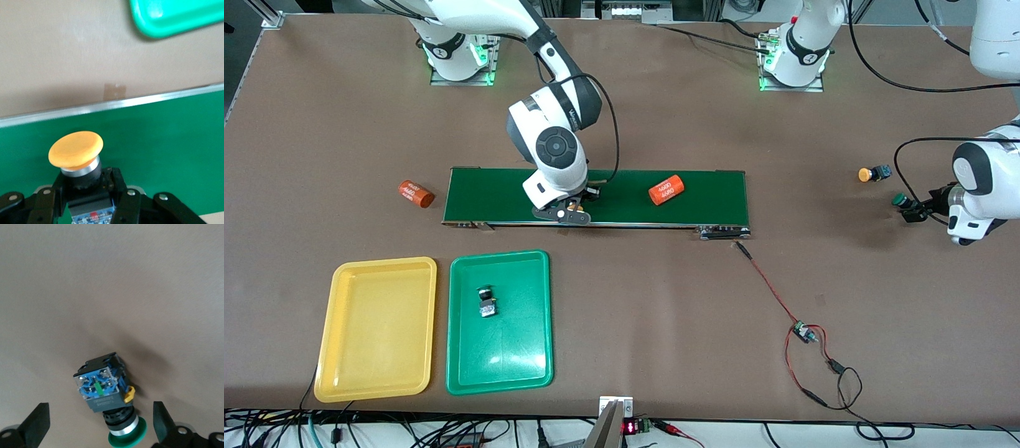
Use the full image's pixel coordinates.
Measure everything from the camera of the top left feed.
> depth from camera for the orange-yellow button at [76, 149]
12.8 cm
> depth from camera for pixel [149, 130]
18.5 cm
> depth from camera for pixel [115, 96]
24.3 cm
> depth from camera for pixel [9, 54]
21.5 cm
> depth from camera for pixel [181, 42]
23.3 cm
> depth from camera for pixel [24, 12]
20.5 cm
